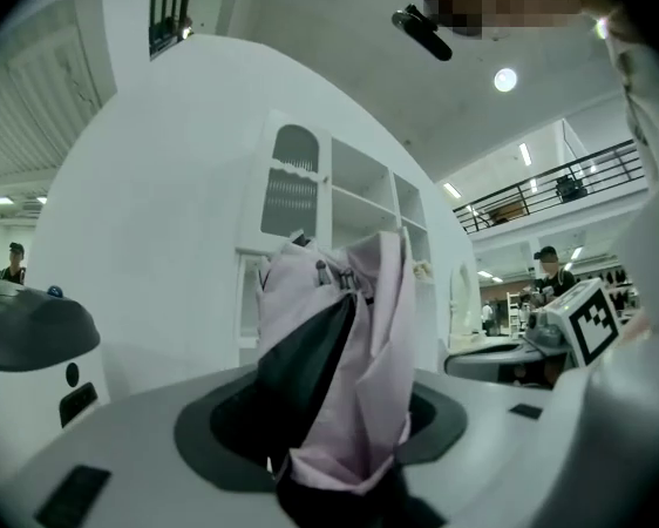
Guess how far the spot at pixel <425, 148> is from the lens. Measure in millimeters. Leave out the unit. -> 4514
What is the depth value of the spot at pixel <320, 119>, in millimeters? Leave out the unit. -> 1122
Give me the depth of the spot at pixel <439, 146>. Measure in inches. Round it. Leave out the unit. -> 165
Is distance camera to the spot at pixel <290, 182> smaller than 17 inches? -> no
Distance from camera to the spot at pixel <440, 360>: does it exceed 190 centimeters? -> no
